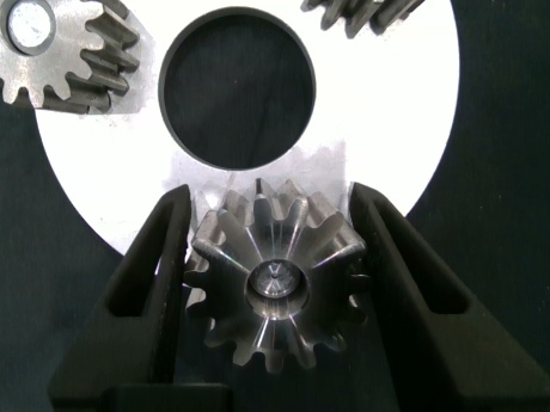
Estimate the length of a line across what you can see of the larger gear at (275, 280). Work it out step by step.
Physical span ~ 4.8 cm
Edges: (275, 191), (275, 371)
Span in the image = 371 - 191 = 180 px
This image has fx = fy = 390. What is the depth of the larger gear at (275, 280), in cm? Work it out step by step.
Depth = focal length * physical span / span in the image = 390 * 4.8 / 180 = 10.4 cm
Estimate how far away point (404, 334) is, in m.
0.08
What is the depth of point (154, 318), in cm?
7.6
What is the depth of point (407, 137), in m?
0.12
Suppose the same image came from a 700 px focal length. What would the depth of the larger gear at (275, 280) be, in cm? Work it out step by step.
Depth = focal length * physical span / span in the image = 700 * 4.8 / 180 = 18.7 cm
